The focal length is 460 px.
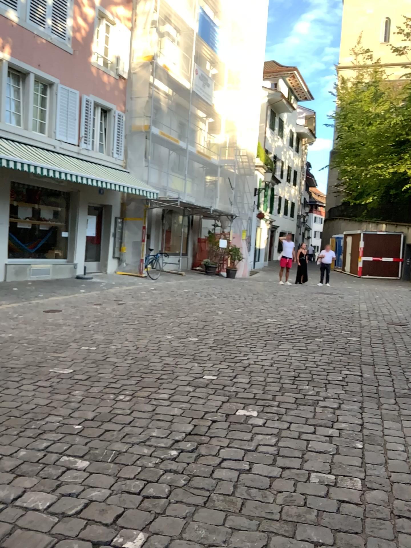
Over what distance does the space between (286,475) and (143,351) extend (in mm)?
2739

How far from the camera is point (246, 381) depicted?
12.9 feet

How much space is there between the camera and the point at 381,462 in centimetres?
253

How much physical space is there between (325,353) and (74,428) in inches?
111

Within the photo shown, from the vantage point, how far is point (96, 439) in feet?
9.17

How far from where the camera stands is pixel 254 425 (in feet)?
9.87

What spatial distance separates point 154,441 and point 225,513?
2.66 ft

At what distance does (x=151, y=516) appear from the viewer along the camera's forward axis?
206 centimetres

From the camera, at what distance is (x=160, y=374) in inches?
161

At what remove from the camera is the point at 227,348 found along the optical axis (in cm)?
499

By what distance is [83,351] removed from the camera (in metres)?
4.88

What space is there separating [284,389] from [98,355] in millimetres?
2004

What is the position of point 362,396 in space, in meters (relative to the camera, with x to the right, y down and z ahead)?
(1.23, 1.00, 3.59)

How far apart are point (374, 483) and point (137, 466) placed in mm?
1230

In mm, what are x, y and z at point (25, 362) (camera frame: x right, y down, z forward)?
(-1743, 914, 4469)

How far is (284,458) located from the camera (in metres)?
2.57

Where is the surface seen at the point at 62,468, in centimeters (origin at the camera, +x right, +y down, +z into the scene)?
(-76, 107, 244)
